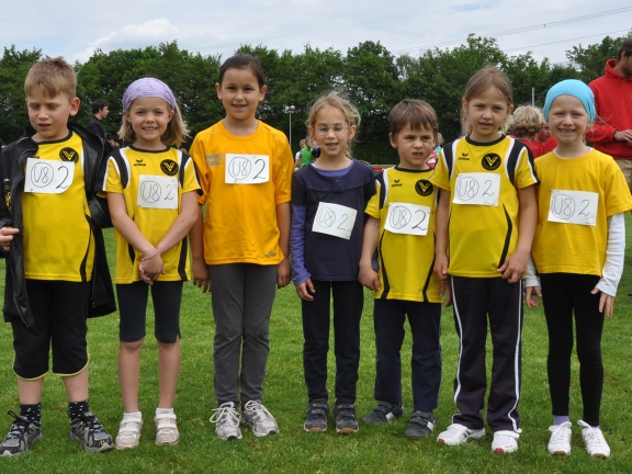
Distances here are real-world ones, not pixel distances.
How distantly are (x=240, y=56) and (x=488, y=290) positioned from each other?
164cm

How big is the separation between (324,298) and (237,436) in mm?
780

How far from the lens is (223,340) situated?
334 centimetres

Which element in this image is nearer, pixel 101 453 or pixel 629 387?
pixel 101 453

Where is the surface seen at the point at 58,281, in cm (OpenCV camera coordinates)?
(-117, 20, 305)

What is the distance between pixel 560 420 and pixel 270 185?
1.77 m

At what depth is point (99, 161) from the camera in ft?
10.3

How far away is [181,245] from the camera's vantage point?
3.18 meters

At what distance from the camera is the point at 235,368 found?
3385 millimetres

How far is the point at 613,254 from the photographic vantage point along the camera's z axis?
118 inches

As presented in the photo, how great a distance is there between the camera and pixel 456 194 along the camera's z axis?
10.1 ft

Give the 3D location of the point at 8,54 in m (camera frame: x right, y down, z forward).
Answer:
(-27.66, -16.42, 60.35)

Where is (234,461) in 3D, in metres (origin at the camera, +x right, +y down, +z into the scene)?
(-0.36, 0.98, 2.94)

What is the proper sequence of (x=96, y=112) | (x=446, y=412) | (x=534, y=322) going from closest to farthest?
1. (x=446, y=412)
2. (x=534, y=322)
3. (x=96, y=112)

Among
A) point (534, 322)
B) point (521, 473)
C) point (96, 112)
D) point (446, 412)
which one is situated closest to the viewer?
point (521, 473)

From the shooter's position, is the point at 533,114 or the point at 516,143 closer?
the point at 516,143

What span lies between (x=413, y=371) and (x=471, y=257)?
697mm

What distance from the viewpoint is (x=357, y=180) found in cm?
336

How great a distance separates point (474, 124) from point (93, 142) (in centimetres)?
179

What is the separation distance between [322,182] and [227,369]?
1040 millimetres

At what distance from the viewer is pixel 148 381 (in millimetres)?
4184

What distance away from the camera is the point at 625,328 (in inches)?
219

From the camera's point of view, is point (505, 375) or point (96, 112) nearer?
point (505, 375)
